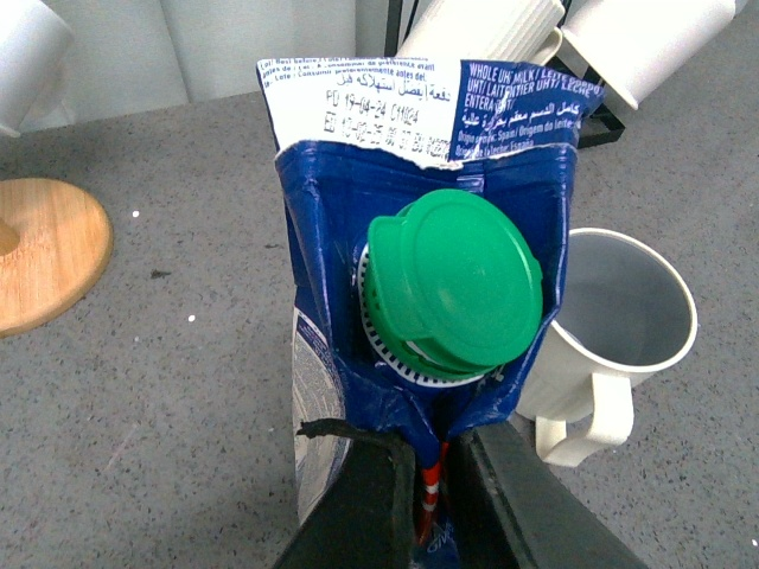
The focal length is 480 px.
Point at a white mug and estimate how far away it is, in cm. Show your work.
Position in the image: (625, 325)
Edge pixels: (578, 464), (644, 246)
Span in the image = √((644 - 578)² + (464 - 246)²) = 228 px
Real span ≈ 11.8 cm
Depth = focal length · real span / span in the image = 480 · 11.8 / 228 = 24.8 cm
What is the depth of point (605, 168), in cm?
43.1
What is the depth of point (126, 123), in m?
0.406
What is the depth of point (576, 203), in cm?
40.1
